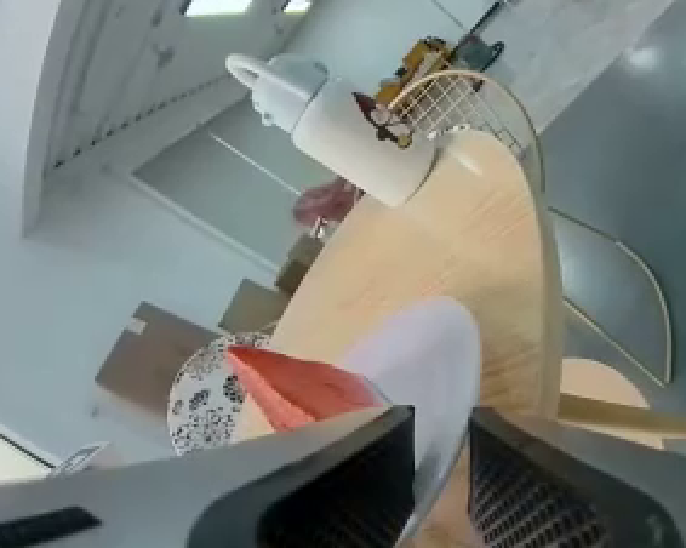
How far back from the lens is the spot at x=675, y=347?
Around 22.3 inches
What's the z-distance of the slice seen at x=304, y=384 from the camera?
Around 6.1 inches
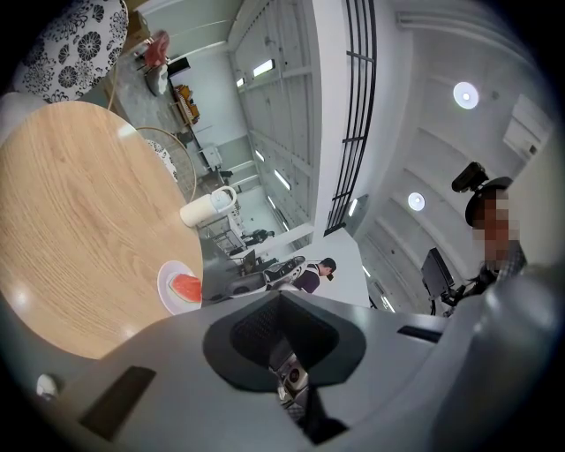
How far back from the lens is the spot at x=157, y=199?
Around 12.0 inches
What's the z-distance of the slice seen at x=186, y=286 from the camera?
Around 9.9 inches
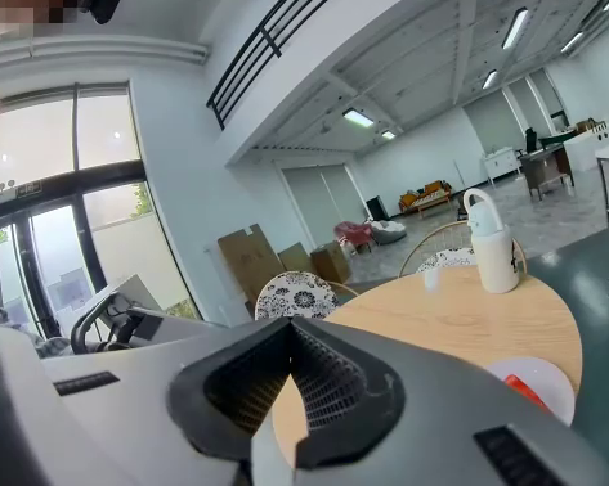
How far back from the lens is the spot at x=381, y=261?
Around 136.7 inches
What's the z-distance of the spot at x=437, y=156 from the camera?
Around 184.3 inches
